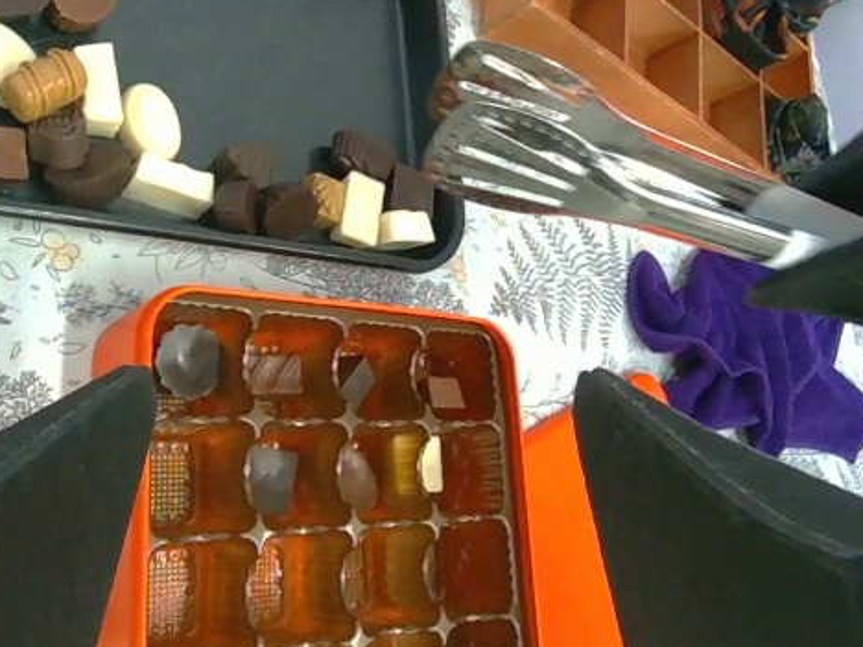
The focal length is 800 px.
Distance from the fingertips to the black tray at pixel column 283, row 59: 30.2 cm.
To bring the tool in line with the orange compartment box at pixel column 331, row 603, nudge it left.
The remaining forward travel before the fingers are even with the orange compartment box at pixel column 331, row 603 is 2.3 cm.
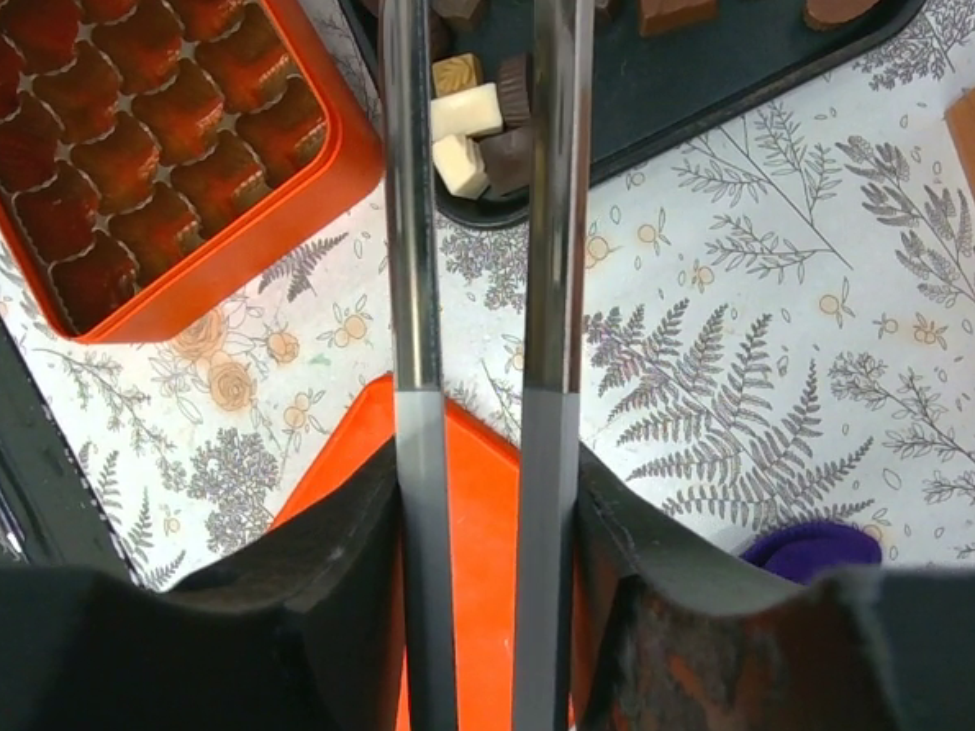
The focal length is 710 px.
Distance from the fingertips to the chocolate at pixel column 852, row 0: 27.4 cm.
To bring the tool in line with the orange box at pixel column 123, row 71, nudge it left.
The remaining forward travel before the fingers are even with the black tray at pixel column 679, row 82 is 23.1 cm.
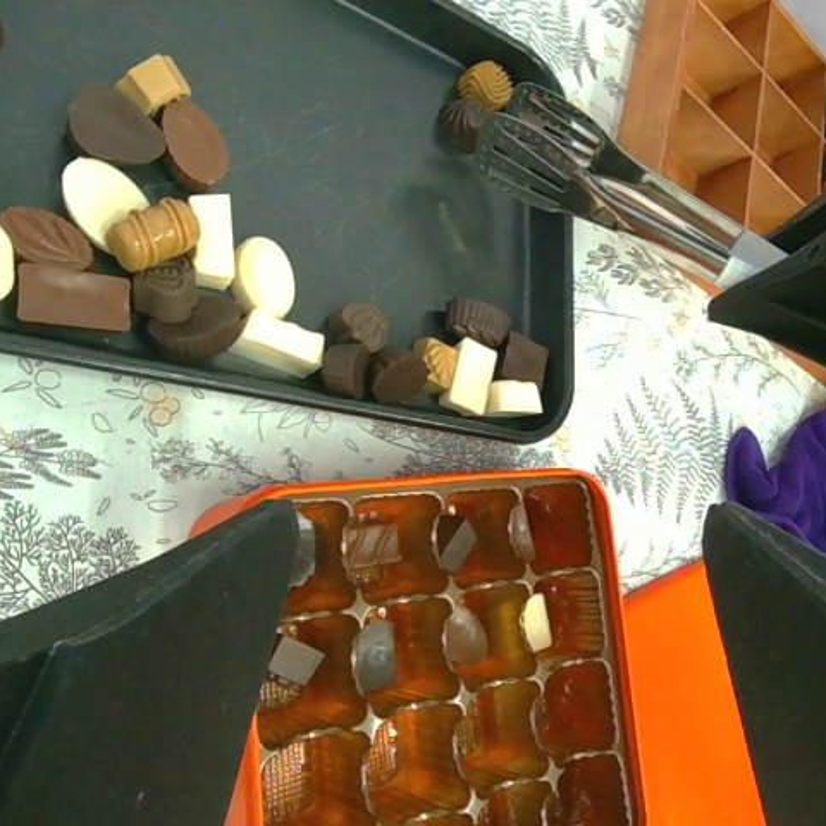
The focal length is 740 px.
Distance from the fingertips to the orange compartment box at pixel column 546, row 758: 22.6 cm.
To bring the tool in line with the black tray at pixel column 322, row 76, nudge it left.
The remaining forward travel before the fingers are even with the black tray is 29.0 cm.
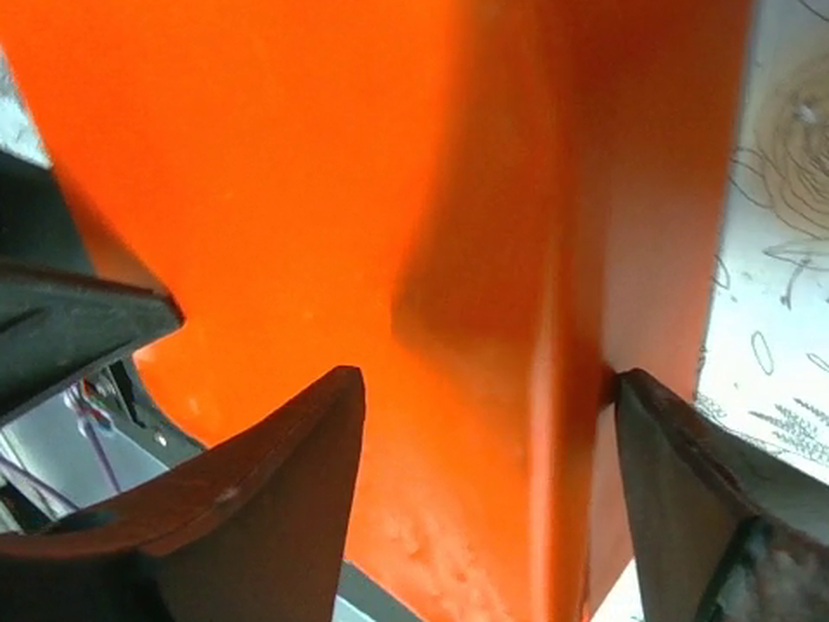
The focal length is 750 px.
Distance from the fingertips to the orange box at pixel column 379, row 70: 6.4 cm.
